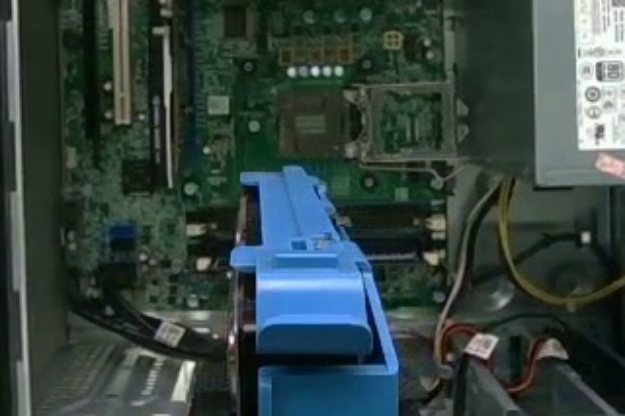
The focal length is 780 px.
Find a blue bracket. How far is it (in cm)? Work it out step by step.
Position in the image: (327, 405)
Opposite edges: (263, 363), (395, 349)
Span in the image = √((395 − 263)² + (363 − 349)²) = 133 px
Physical span ≈ 2.1 cm
Distance from the camera = focal length × physical span / span in the image = 780 × 2.1 / 133 = 12.3 cm
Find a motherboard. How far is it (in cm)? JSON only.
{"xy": [227, 49], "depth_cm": 49.2}
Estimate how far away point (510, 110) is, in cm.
38.3
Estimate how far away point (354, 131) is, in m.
0.490
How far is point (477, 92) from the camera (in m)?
0.447
